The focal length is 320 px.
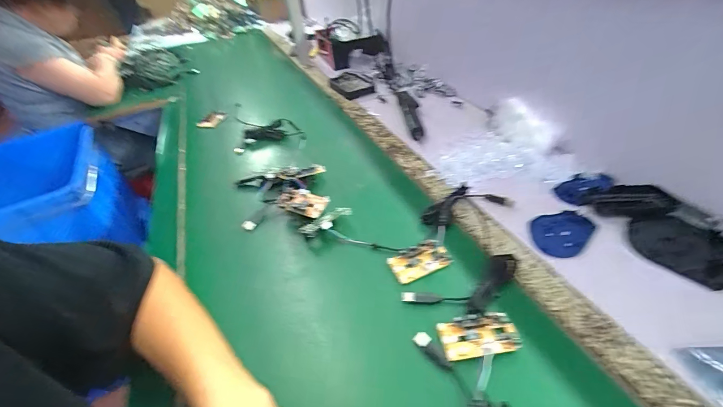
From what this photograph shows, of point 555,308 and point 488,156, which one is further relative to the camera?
point 488,156

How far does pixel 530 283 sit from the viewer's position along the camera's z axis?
15.90 inches

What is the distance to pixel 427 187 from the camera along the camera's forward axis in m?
0.58

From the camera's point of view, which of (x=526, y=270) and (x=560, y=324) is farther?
(x=526, y=270)

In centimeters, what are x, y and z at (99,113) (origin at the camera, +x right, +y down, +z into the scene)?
(-94.3, -32.5, 114.9)

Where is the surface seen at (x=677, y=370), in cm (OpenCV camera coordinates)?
(31.4, 16.6, 31.8)

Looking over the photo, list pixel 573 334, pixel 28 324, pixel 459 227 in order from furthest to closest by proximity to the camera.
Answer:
pixel 459 227
pixel 573 334
pixel 28 324

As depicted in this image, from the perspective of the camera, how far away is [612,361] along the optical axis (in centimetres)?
33.0

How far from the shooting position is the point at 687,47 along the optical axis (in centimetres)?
44.9

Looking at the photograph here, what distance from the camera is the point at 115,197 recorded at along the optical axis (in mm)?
941

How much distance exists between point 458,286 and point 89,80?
1.42m

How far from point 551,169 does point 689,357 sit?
1.123ft

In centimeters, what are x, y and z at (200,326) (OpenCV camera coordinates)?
(-16.7, 12.7, 33.1)

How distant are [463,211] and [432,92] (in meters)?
0.52

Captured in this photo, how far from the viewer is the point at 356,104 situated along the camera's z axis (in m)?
0.89

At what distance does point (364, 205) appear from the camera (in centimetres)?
59.4

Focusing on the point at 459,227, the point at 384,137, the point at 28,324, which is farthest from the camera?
the point at 384,137

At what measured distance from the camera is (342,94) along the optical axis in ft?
3.13

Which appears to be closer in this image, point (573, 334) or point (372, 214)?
point (573, 334)

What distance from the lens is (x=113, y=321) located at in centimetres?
29.8

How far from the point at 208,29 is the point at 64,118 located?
1.17 meters

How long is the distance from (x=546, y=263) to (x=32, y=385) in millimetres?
524

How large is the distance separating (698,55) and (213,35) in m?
2.26
